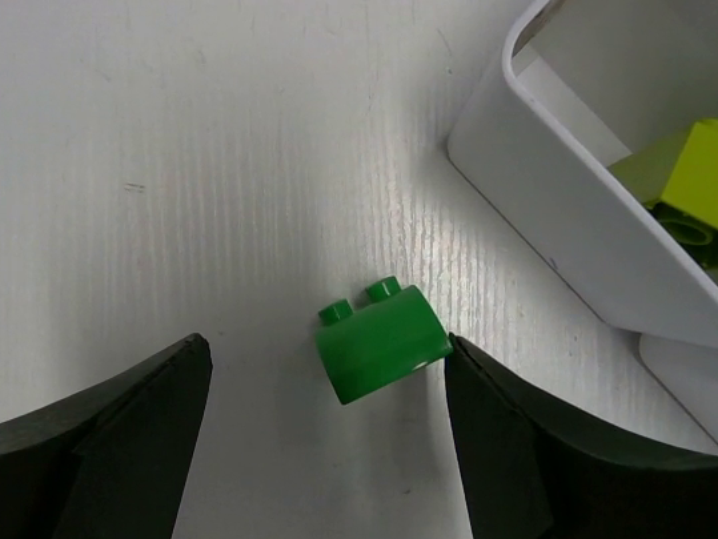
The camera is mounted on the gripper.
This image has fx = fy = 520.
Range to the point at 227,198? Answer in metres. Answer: 0.177 m
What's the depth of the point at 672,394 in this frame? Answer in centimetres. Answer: 17.9 cm
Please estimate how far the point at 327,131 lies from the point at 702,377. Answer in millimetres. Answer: 137 mm
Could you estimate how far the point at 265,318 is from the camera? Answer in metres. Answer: 0.176 m
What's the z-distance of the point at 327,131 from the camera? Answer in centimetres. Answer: 17.8 cm
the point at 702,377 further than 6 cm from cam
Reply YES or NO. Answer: YES
